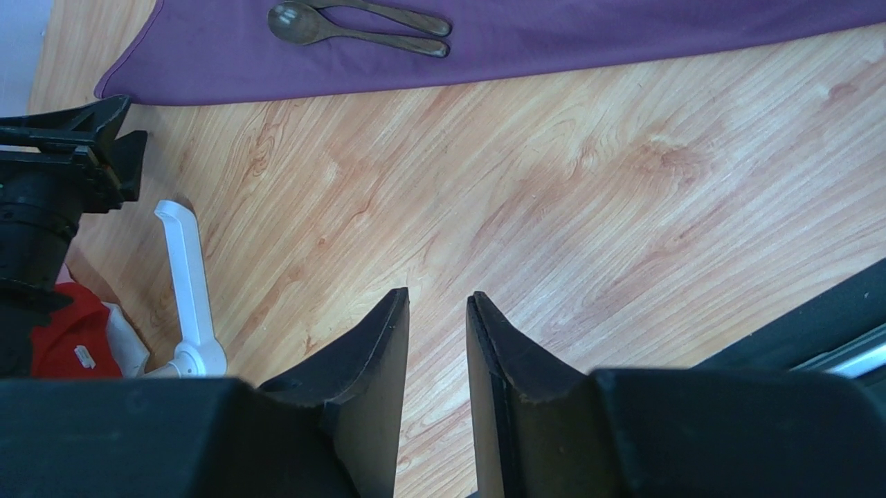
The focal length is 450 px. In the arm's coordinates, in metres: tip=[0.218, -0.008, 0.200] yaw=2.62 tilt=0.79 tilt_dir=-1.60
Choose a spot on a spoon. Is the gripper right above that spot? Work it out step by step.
Spoon: at (300, 25)
Spot straight below the gripper: (555, 222)
Error right in the picture: about -0.200 m
Error up in the picture: about 0.149 m
Picture right, in the arm's axes = (cos(yaw), sin(yaw)) = (cos(2.62), sin(2.62)) = (-0.867, 0.498)
Picture up, in the arm's axes = (-sin(yaw), cos(yaw)) = (-0.498, -0.867)
Move = error right * picture right + error up * picture up = -0.200 * (-0.867, 0.498) + 0.149 * (-0.498, -0.867) = (0.099, -0.229) m
Target = tip + move = (0.218, -0.008) + (0.099, -0.229) = (0.317, -0.237) m
Distance to move = sqrt(0.099^2 + (-0.229)^2) = 0.249 m
Lined up (within 0.02 m)? 0.249 >= 0.02, so no
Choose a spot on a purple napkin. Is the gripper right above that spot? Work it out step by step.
Purple napkin: at (204, 57)
Spot straight below the gripper: (555, 222)
Error right in the picture: about -0.333 m
Error up in the picture: about 0.141 m
Picture right, in the arm's axes = (cos(yaw), sin(yaw)) = (cos(2.62), sin(2.62)) = (-0.867, 0.498)
Picture up, in the arm's axes = (-sin(yaw), cos(yaw)) = (-0.498, -0.867)
Move = error right * picture right + error up * picture up = -0.333 * (-0.867, 0.498) + 0.141 * (-0.498, -0.867) = (0.218, -0.288) m
Target = tip + move = (0.218, -0.008) + (0.218, -0.288) = (0.436, -0.296) m
Distance to move = sqrt(0.218^2 + (-0.288)^2) = 0.361 m
Lined up (within 0.02 m)? 0.361 >= 0.02, so no
